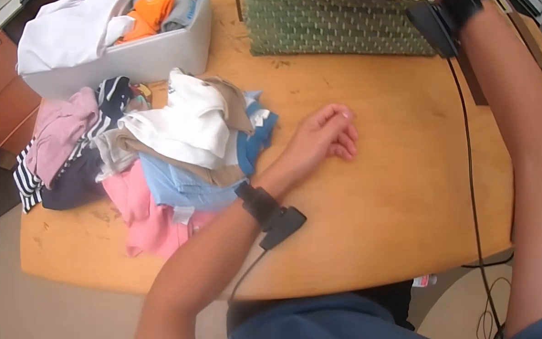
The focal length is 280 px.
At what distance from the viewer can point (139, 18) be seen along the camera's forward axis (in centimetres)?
38.1

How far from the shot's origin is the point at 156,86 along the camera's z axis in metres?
0.481

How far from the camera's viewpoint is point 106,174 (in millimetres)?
370

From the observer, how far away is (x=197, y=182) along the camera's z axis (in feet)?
1.213

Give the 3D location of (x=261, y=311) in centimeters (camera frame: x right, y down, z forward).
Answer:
(-1.4, 26.5, 47.9)

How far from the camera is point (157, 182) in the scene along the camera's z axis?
0.351 m

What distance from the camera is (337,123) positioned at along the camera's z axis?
1.172 ft

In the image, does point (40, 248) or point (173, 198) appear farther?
point (40, 248)

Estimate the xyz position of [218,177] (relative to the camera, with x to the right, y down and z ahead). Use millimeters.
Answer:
(-72, 11, 384)

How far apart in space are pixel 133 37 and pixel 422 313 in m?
1.459

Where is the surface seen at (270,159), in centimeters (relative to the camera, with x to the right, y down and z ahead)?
(-0.1, -1.6, 43.1)

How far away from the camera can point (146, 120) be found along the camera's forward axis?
1.211ft

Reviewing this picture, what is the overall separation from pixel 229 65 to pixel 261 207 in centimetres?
29.0

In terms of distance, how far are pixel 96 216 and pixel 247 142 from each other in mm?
295

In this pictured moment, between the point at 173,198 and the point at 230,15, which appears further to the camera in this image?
the point at 230,15

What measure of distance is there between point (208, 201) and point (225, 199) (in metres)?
0.027

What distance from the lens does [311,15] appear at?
0.395 meters

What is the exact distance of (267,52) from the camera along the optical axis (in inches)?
19.07

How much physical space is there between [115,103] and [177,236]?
0.773ft

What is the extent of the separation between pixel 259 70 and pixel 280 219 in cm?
27.5
